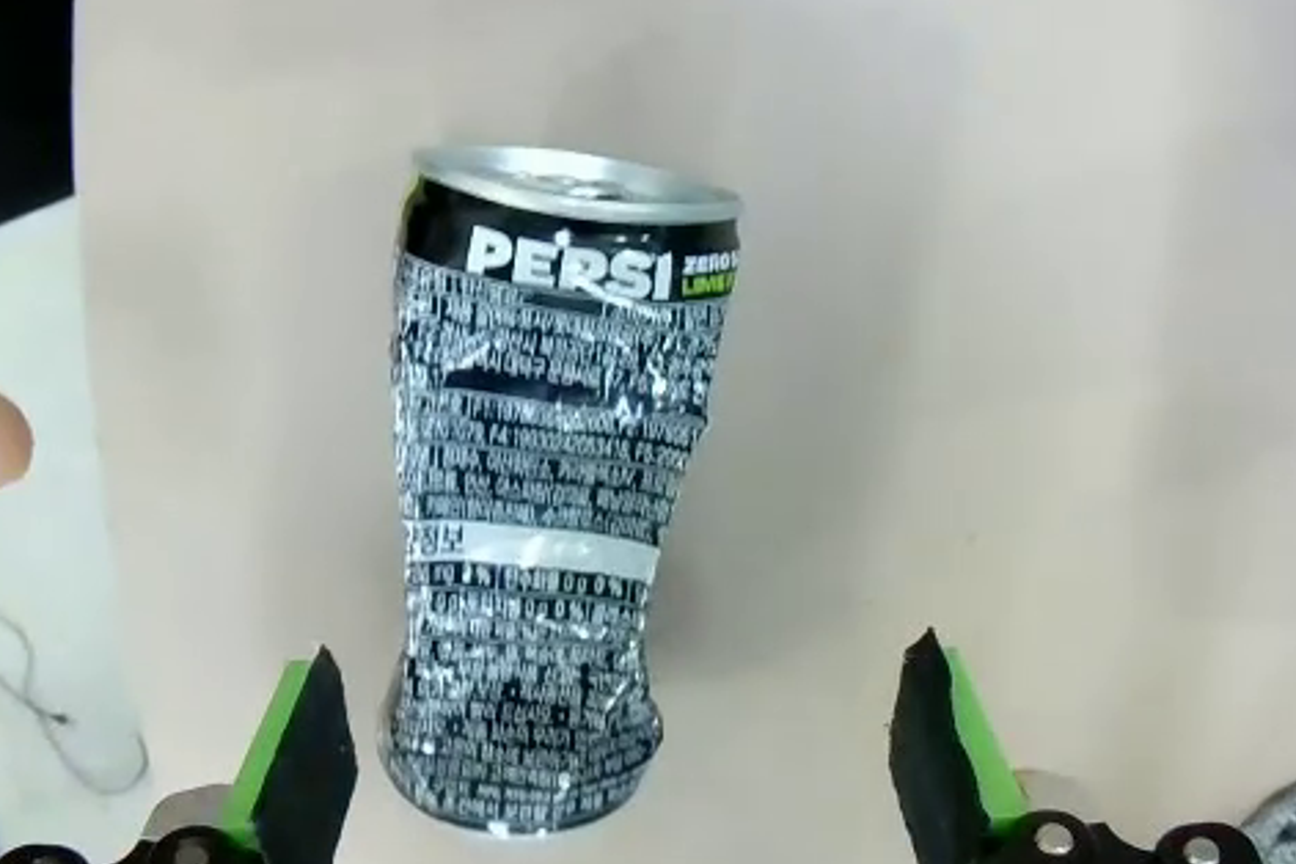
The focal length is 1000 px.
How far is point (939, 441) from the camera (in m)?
0.175
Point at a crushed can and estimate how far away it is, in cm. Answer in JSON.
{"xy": [548, 499], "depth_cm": 14.0}
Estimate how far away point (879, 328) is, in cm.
17.1
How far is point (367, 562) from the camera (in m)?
0.204
